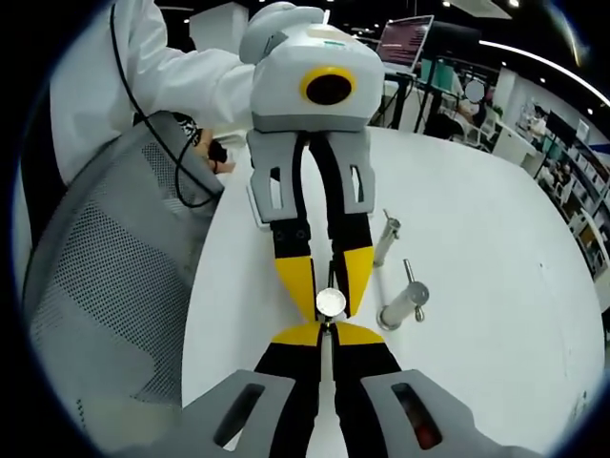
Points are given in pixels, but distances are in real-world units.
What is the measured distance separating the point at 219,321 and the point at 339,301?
0.407 feet

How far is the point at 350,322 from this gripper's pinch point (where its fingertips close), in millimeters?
60

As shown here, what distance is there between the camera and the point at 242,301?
0.18 metres

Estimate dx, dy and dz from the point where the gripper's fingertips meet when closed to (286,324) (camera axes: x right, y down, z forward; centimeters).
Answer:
(-3.2, 1.9, 4.6)

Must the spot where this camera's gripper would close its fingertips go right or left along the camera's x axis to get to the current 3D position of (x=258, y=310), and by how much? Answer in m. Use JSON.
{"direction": "left", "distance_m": 0.059}

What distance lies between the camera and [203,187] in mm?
266

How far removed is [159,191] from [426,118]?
226.4cm

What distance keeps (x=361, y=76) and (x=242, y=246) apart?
20.6 cm

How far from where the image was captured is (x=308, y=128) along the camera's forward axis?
0.383ft

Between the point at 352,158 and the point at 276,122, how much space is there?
0.180 feet

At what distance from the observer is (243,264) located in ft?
0.69

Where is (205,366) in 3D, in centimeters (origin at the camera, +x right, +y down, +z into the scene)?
(-10.1, 11.9, 13.7)

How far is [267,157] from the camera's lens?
0.12m

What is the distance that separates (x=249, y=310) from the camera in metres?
0.18

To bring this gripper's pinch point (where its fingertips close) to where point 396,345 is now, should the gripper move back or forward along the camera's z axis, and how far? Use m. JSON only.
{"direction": "forward", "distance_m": 0.034}

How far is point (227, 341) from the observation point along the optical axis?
0.513 feet

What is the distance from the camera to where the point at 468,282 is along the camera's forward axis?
0.659 ft

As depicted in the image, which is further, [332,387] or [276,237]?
[332,387]

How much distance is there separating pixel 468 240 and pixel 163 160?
1.461 feet

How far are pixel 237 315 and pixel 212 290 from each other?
0.04 metres

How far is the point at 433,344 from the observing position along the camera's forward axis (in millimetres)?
157

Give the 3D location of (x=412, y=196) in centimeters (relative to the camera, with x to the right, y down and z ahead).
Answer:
(15.4, -6.3, 30.1)

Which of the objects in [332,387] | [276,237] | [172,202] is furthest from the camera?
[172,202]

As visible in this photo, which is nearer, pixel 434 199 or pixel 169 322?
pixel 169 322

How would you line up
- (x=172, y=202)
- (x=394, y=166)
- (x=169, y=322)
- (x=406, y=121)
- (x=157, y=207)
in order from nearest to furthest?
(x=169, y=322), (x=157, y=207), (x=172, y=202), (x=394, y=166), (x=406, y=121)

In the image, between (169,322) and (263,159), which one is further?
(169,322)

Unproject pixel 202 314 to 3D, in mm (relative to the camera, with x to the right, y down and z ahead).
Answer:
(-114, 79, 170)
